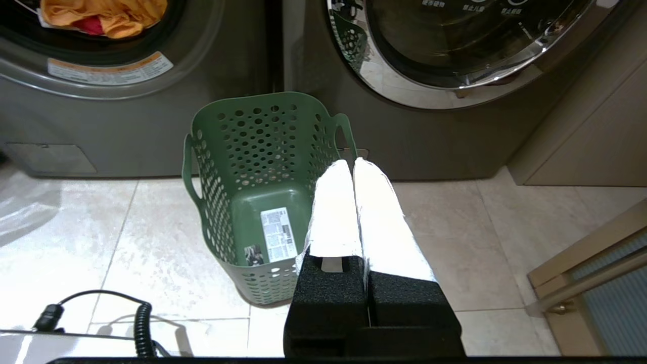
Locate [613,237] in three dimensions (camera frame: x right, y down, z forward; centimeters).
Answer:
(55.9, 10.8, 61.3)

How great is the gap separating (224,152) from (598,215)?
43.88 inches

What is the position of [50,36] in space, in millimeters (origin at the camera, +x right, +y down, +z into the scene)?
(-550, -293, 662)

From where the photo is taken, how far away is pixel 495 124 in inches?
31.55

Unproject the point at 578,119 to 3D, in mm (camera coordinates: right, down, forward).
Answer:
(634, -152, 793)

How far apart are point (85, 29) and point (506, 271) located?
1.143 meters

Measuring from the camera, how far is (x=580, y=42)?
24.62 inches

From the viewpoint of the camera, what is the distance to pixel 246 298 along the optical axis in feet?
2.307

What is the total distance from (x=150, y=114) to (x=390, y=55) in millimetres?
541

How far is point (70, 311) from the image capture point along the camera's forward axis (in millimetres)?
706

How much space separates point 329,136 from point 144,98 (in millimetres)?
409

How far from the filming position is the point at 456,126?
0.799 meters

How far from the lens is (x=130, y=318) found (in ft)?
2.319

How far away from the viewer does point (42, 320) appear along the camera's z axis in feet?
1.633

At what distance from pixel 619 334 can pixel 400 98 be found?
62.7cm

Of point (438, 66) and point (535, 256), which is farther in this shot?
point (535, 256)

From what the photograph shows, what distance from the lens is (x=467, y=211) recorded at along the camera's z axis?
3.088 feet

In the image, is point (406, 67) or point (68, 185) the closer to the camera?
point (406, 67)

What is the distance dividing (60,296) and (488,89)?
1.045m

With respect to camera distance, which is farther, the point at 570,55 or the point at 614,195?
the point at 614,195

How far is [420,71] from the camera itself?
67.7 centimetres
